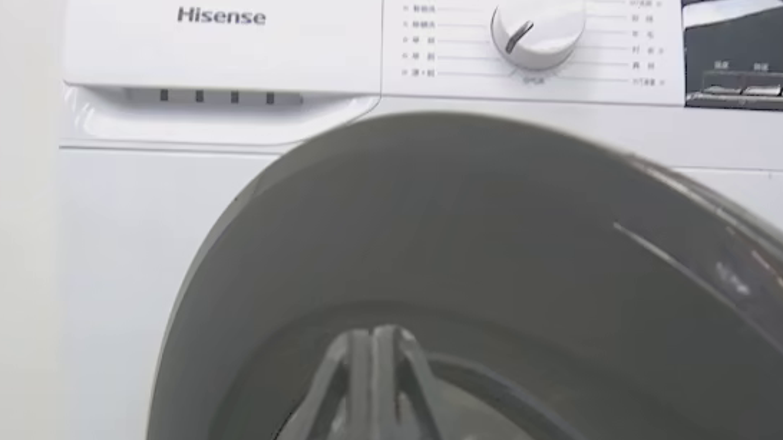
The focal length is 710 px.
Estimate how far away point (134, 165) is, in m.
0.440
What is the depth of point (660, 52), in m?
0.462
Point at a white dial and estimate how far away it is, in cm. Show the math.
Position in the image: (541, 16)
Endpoints: (491, 29), (582, 29)
Size in pixels = 582 - 491 = 91 px
Real size ≈ 5.8 cm
Distance from the camera = focal length * real size / size in pixels = 710 * 5.8 / 91 = 45.3 cm
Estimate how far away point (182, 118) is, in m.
0.442
